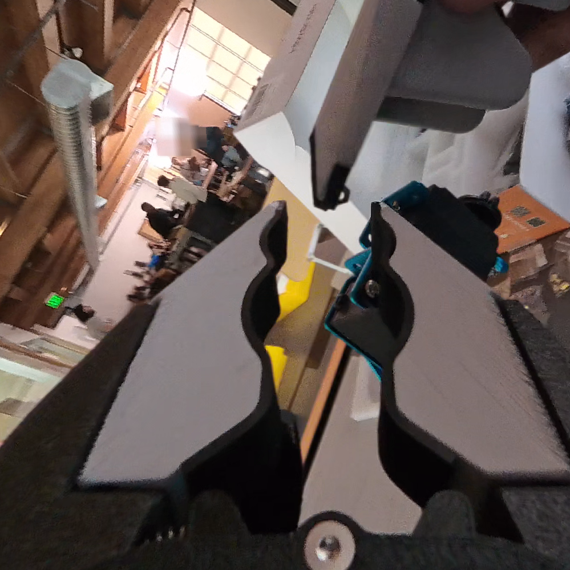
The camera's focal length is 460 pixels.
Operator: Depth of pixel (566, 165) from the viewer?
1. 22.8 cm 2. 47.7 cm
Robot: 2
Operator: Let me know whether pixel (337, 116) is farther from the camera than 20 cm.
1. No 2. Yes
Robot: 1
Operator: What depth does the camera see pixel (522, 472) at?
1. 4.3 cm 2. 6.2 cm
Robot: 2
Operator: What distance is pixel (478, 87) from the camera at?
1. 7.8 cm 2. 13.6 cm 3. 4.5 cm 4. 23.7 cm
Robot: 2
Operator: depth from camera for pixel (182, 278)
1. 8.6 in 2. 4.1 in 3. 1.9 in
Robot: 2
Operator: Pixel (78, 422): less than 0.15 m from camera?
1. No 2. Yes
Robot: 2
